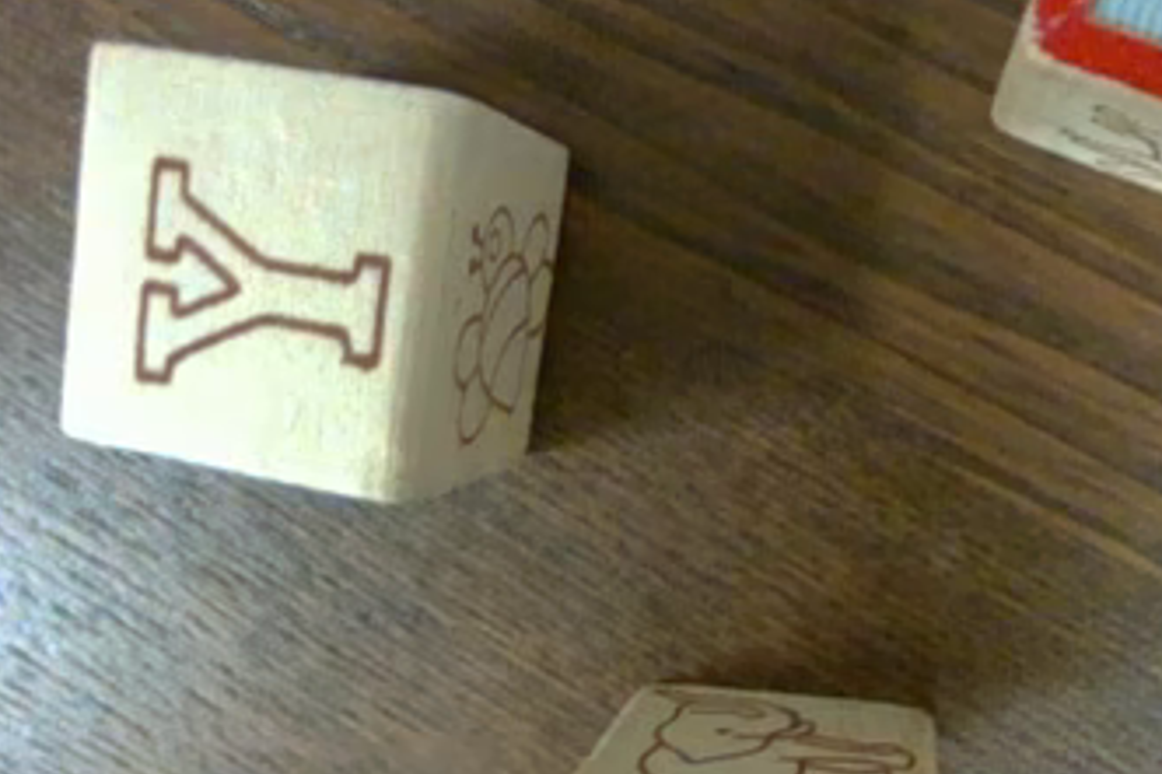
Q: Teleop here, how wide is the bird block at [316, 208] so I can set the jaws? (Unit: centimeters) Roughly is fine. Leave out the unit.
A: 4
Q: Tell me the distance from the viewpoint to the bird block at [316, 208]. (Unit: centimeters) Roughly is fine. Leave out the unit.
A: 8
